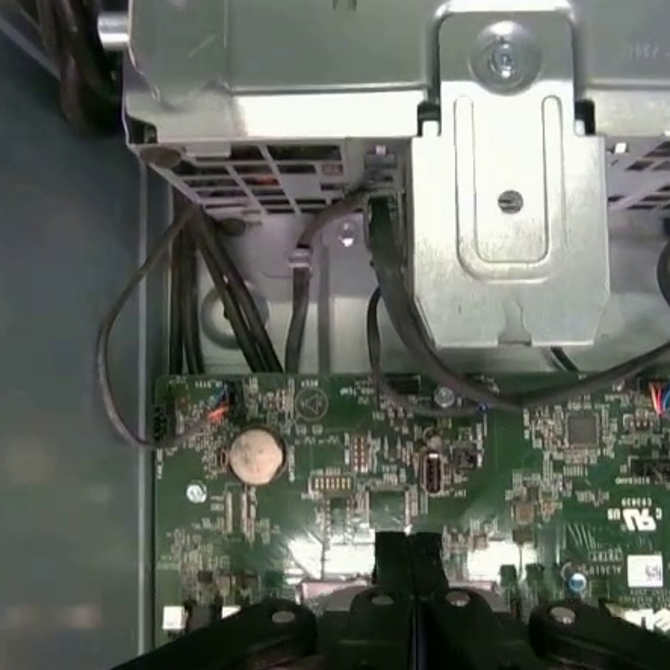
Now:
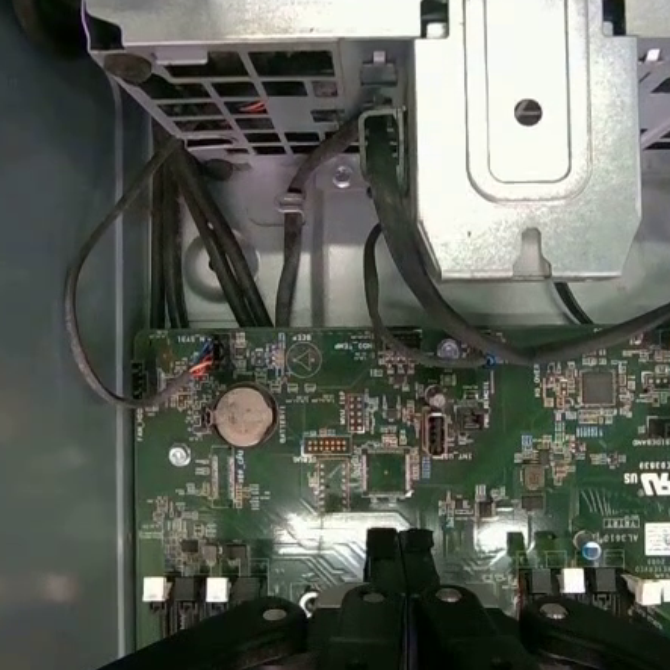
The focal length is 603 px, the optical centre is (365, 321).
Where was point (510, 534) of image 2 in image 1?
[503, 566]
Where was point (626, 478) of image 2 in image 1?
[610, 514]
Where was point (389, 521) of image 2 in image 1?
hidden
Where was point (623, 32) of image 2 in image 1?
[593, 131]
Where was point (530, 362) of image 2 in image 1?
[518, 407]
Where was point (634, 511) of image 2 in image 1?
[617, 545]
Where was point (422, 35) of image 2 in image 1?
[418, 134]
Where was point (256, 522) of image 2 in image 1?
[266, 554]
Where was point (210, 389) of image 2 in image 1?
[225, 431]
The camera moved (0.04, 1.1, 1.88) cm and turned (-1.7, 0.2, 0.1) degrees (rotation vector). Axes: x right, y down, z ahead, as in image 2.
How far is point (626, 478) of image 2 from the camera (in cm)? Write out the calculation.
In image 1: (610, 514)
Lens distortion: small
With the camera's turn undone = (610, 514) rotated by (1.7, -0.2, -0.1) degrees = (606, 494)
Disparity in x = 606 − 626 = -20 px
Pixels from centre = 606 − 365 = 241 px
Depth = (focal length × move right − pixels from centre × move ahead) / disparity = (603 × 0.04 − 241 × 1.88) / (-20) = (24.12 − 453.08) / (-20) = -428.96 / (-20) = 21.4 cm
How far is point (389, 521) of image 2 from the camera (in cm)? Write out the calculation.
In image 1: hidden, so can't triangulate
Estimated depth ≈ 20.7 cm
